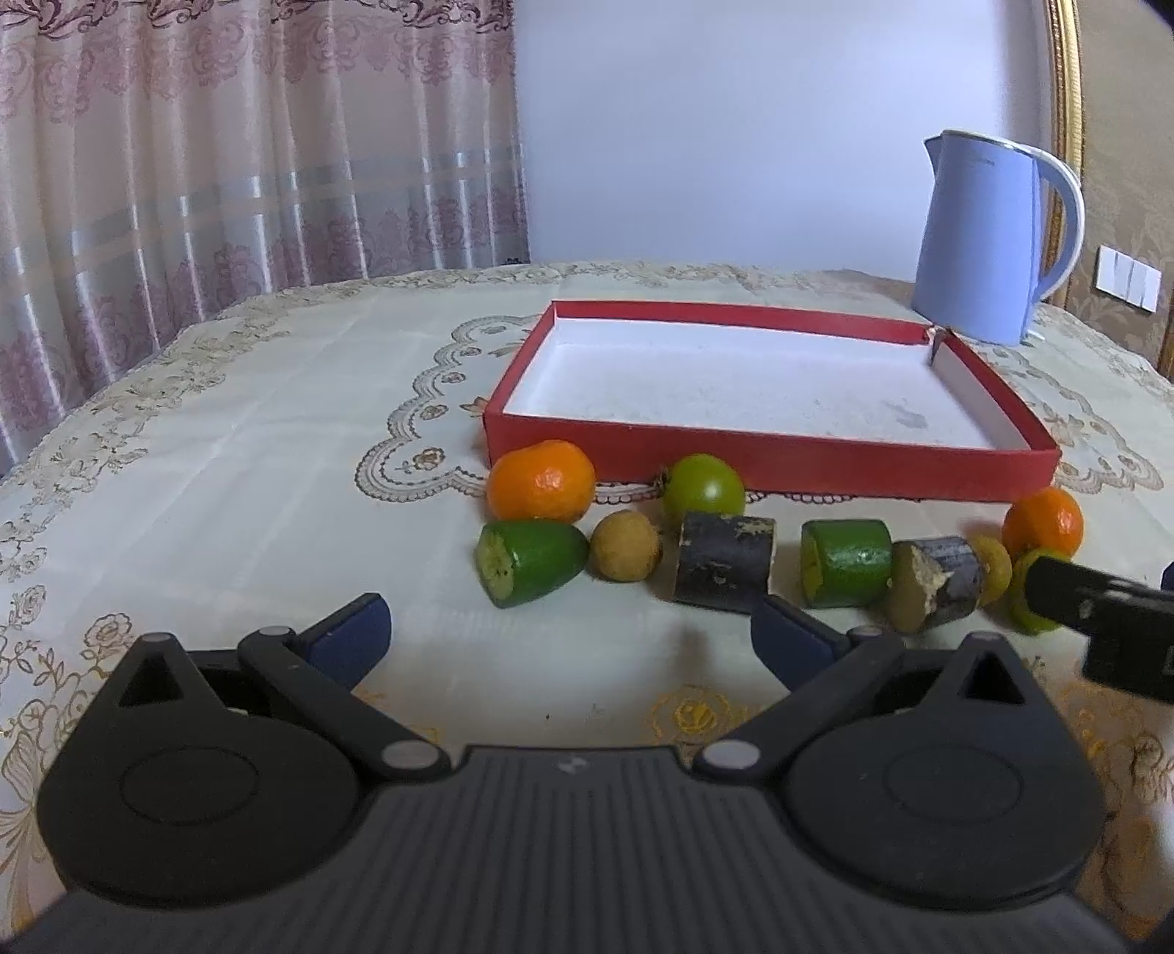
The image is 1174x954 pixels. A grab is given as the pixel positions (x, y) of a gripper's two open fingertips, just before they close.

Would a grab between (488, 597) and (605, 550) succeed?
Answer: No

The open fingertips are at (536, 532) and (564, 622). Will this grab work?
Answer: Yes

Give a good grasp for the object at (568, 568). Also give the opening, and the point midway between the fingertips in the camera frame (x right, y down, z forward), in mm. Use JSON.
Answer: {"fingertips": [[456, 610], [659, 522]], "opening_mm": 89, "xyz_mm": [-3, 37, 203]}

